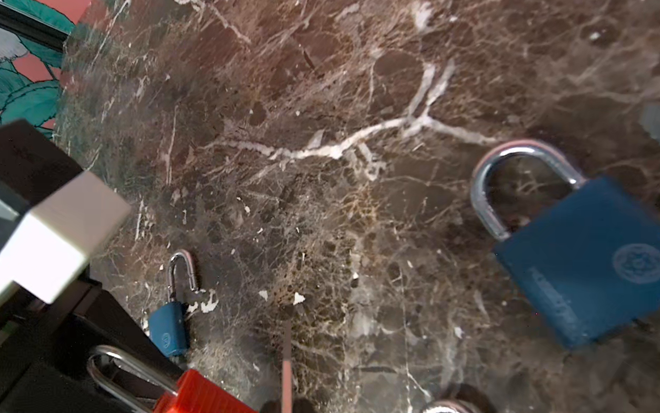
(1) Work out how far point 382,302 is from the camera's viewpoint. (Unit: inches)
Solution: 6
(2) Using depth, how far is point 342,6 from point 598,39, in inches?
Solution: 5
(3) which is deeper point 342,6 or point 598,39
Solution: point 342,6
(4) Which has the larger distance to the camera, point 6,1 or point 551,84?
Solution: point 6,1
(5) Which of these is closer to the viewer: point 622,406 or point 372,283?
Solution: point 622,406
